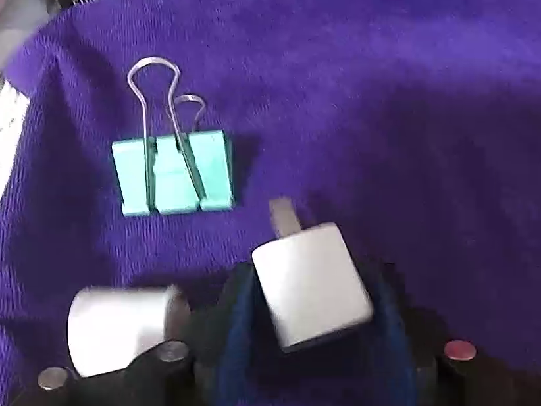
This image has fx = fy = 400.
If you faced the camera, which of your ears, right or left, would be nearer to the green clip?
Right
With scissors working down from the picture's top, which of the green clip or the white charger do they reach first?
The green clip
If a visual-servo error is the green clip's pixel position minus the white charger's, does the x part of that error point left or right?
Left
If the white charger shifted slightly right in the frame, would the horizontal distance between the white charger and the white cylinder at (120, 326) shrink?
No
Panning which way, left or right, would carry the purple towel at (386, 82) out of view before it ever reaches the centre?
Left
